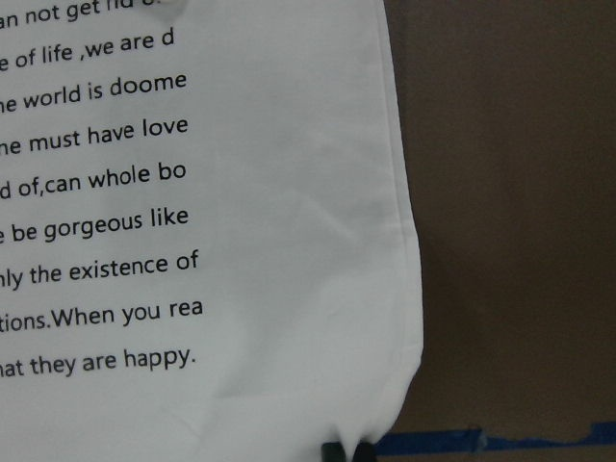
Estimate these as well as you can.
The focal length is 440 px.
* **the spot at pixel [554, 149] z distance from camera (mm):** 206
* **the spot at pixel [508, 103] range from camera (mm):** 208
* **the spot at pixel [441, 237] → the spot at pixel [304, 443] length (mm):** 111
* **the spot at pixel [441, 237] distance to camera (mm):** 208
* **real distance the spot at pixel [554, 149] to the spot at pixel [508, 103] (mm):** 30
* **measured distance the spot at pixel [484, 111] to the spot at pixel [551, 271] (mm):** 81
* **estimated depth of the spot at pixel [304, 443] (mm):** 194
